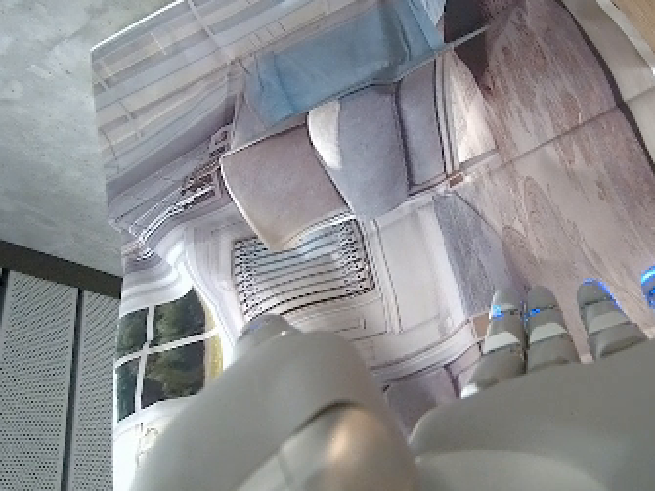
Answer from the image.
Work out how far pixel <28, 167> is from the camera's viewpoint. 1289 millimeters
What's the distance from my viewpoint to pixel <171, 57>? 943 millimeters
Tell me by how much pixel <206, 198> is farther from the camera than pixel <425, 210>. 192 millimeters
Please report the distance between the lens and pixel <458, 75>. 534 millimeters
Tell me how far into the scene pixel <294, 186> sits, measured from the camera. 654 millimeters
